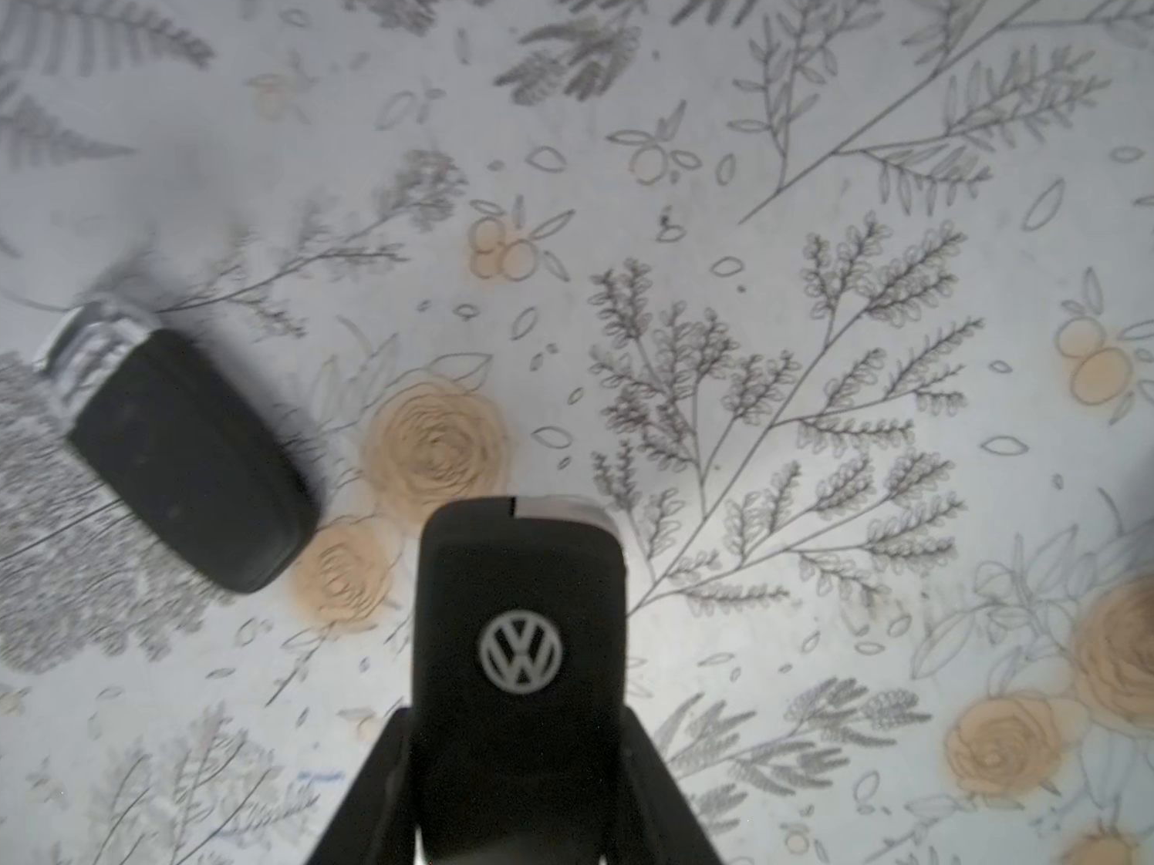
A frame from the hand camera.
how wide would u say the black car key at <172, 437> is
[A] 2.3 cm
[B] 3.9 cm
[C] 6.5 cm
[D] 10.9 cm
[B] 3.9 cm
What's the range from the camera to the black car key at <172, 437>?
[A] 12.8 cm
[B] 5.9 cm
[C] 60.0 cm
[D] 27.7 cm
[A] 12.8 cm
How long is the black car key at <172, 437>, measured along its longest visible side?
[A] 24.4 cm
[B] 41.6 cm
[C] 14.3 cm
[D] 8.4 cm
[D] 8.4 cm
